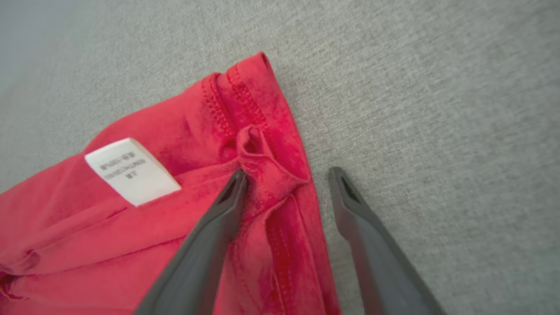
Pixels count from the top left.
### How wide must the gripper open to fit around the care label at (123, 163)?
0.036 meters

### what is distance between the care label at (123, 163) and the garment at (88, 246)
0.077 meters

